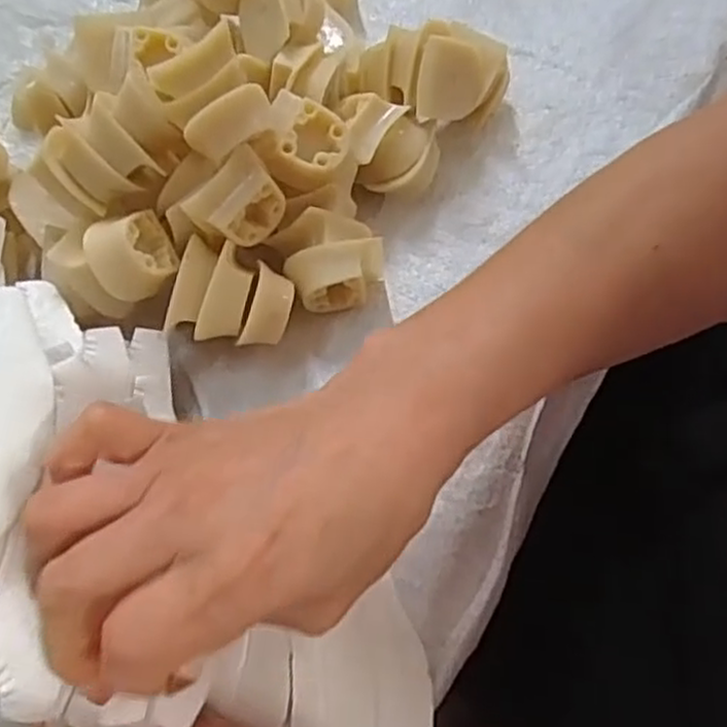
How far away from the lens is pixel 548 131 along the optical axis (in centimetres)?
40.5

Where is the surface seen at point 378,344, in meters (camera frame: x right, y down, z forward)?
(0.005, -0.009, 0.261)

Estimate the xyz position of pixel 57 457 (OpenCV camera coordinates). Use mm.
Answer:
(-95, 27, 239)

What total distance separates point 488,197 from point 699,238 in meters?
0.148

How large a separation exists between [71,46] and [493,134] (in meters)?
0.230

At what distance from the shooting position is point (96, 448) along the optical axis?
0.790 ft

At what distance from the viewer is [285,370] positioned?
14.02 inches

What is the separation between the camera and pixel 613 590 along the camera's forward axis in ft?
1.283

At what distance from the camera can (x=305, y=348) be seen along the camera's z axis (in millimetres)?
359

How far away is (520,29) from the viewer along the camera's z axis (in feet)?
1.439

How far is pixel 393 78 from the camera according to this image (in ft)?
1.226

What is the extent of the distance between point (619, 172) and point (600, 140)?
5.51 inches

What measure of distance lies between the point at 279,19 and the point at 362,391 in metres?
0.223

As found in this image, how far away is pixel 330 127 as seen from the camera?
33.5 cm

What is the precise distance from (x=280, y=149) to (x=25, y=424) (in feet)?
0.506

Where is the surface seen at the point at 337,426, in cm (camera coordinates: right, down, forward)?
(-0.8, 1.7, 23.8)

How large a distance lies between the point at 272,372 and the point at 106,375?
0.249ft

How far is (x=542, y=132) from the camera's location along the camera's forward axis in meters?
0.405
